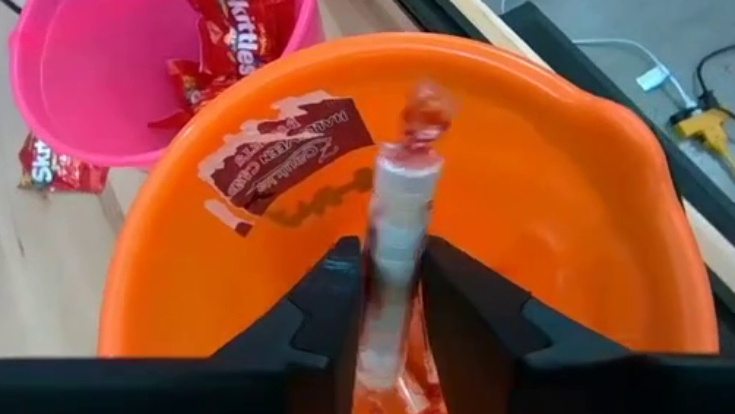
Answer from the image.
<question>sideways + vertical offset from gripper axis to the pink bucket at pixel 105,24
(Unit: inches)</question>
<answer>left 5.7 inches / up 1.8 inches</answer>
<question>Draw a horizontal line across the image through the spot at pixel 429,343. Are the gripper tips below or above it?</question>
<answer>above</answer>
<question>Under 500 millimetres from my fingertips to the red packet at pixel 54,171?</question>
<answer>yes</answer>
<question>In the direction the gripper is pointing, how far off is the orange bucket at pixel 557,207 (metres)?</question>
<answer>roughly 0.048 metres</answer>
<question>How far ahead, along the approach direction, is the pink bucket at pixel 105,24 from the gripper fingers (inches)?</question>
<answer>roughly 6.8 inches</answer>
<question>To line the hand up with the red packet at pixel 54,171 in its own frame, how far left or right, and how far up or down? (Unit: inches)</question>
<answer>left 8.6 inches / down 2.1 inches</answer>
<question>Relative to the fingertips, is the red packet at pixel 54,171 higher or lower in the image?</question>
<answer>higher</answer>
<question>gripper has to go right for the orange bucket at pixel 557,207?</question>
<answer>yes</answer>
